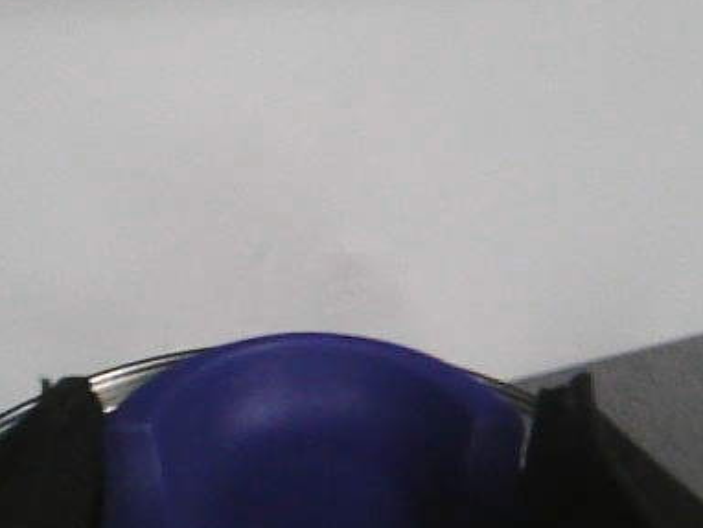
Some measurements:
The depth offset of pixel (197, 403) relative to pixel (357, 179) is -302 millimeters.
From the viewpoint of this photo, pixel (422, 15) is 399 millimeters away.
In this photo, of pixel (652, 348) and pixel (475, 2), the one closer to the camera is pixel (475, 2).
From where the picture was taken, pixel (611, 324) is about 545 millimeters away.
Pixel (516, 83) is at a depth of 437 millimeters.
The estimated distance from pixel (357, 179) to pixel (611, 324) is 206 millimeters.
